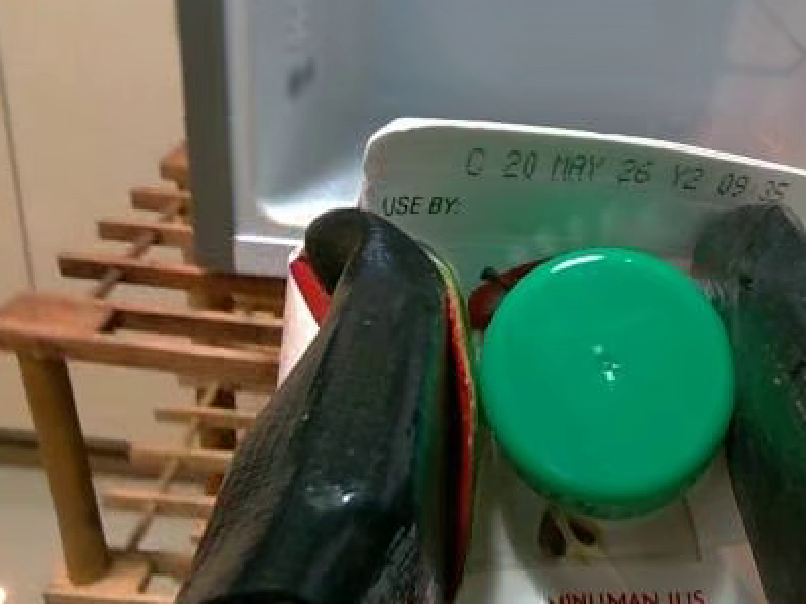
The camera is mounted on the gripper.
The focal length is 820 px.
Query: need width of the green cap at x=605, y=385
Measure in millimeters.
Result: 26 millimeters.
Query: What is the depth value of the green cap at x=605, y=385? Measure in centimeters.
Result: 8.2 centimeters.
